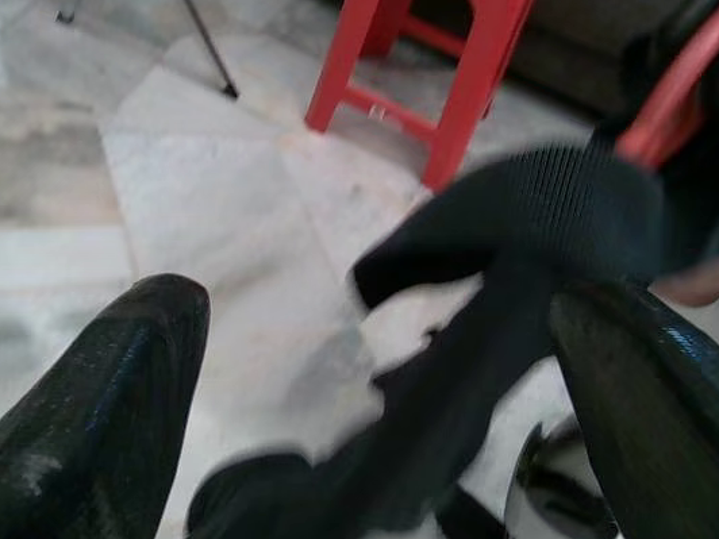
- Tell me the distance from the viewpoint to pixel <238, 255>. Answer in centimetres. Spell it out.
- ninety-five centimetres
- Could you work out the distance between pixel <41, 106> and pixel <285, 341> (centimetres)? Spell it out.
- sixty-seven centimetres
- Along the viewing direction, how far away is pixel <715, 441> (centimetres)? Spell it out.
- six centimetres
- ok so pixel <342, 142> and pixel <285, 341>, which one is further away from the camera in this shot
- pixel <342, 142>
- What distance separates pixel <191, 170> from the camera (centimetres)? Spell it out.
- one hundred two centimetres
